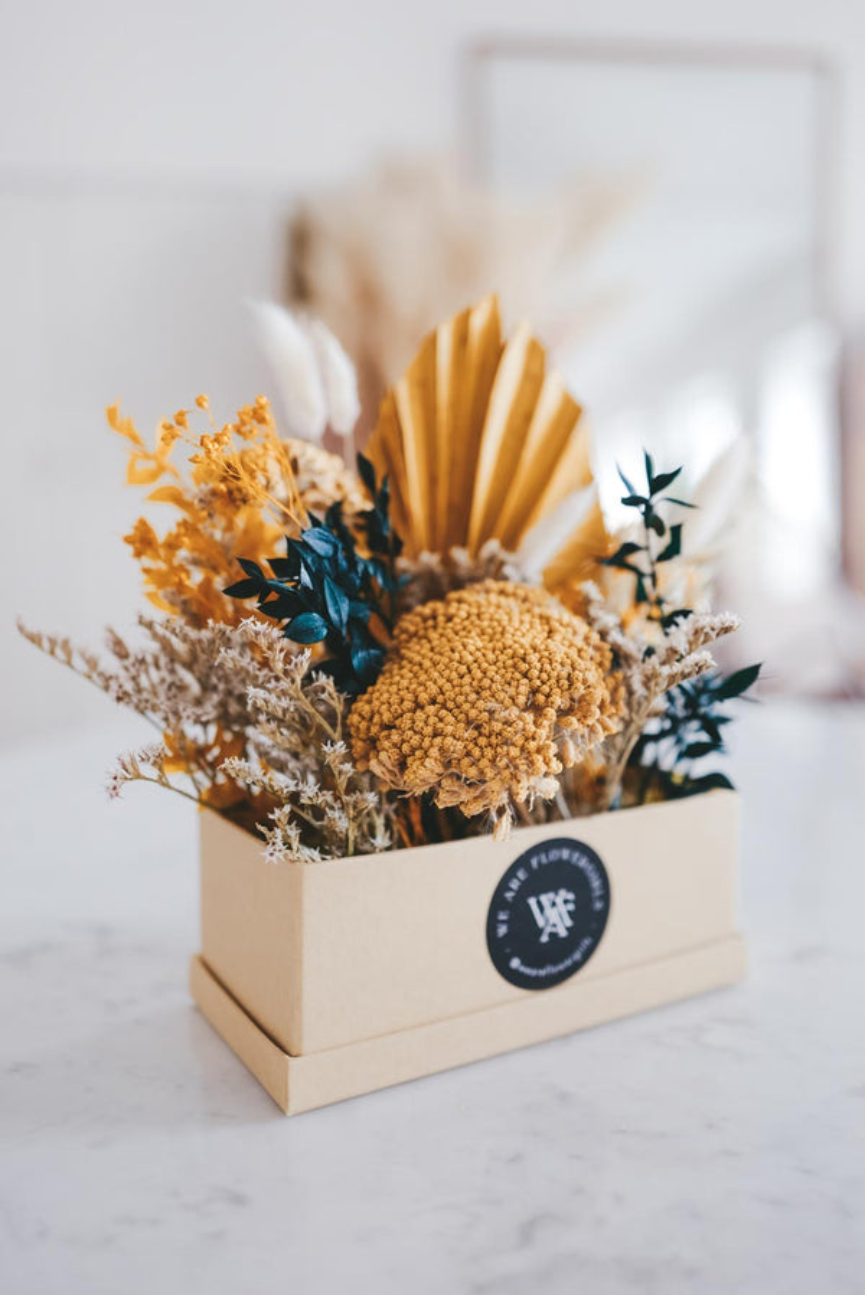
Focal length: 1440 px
A gripper closing on the mustard yellow palm spear needs an opening of about 94mm.
The orange dried flower sprig near (x=488, y=699) is roughly 105mm across.
A ruler laid along the dark green foliage sprig near (x=686, y=699) would read about 150mm.
From the image, the width of the dark green foliage sprig near (x=686, y=699) is estimated at 49mm.
The dried flower arrangement has a width of 300mm.
In this image, the depth of the dried flower arrangement is roughly 599mm.
Looking through the camera, the mustard yellow palm spear is about 649mm away.
At its longest, the cream rectangular box measures roughly 224mm.
